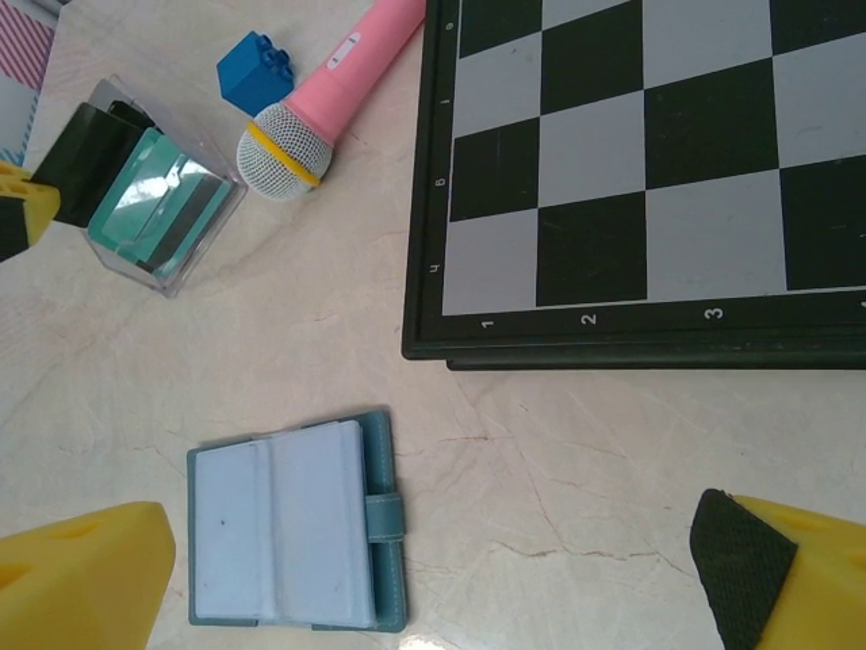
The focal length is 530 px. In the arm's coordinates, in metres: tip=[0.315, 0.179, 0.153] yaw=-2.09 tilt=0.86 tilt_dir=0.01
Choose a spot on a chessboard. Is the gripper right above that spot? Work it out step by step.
Chessboard: at (639, 197)
Going straight down, the gripper lands at: (616, 491)
Offset right in the picture ≈ 0.026 m
Offset up in the picture ≈ 0.101 m
Picture right, in the arm's axes = (cos(yaw), sin(yaw)) = (cos(-2.09), sin(-2.09)) = (-0.496, -0.868)
Picture up, in the arm's axes = (-sin(yaw), cos(yaw)) = (0.868, -0.496)
Move = offset right · picture right + offset up · picture up = 0.026 · (-0.496, -0.868) + 0.101 · (0.868, -0.496) = (0.075, -0.073) m
Goal = tip + move = (0.315, 0.179) + (0.075, -0.073) = (0.390, 0.106) m
Length of the move = √(0.075² + (-0.073)²) = 0.105 m
Lined up (within 0.02 m)? 0.105 ≥ 0.02, so no
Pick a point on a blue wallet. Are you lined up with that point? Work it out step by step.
Blue wallet: at (295, 511)
Going straight down, the gripper lands at: (616, 491)
Offset right in the picture ≈ -0.164 m
Offset up in the picture ≈ -0.013 m
Picture right, in the arm's axes = (cos(yaw), sin(yaw)) = (cos(-2.09), sin(-2.09)) = (-0.496, -0.868)
Picture up, in the arm's axes = (-sin(yaw), cos(yaw)) = (0.868, -0.496)
Move = offset right · picture right + offset up · picture up = -0.164 · (-0.496, -0.868) + (-0.013) · (0.868, -0.496) = (0.070, 0.149) m
Goal = tip + move = (0.315, 0.179) + (0.070, 0.149) = (0.385, 0.328) m
Length of the move = √(0.070² + 0.149²) = 0.165 m
Lined up (within 0.02 m)? 0.165 ≥ 0.02, so no
